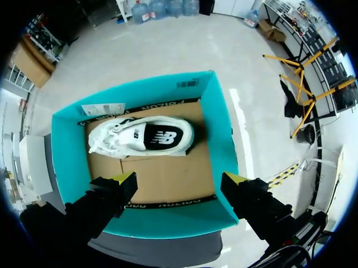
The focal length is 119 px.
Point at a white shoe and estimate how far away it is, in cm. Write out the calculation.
Position in the image: (142, 136)
Edges: (140, 118), (142, 156)
Apparent size = √((142 − 140)² + (156 − 118)²) = 38 px
Physical size ≈ 7.4 cm
Depth = focal length × physical size / apparent size = 119 × 7.4 / 38 = 23.2 cm
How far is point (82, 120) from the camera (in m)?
0.277
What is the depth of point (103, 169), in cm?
30.0
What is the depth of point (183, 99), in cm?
29.1
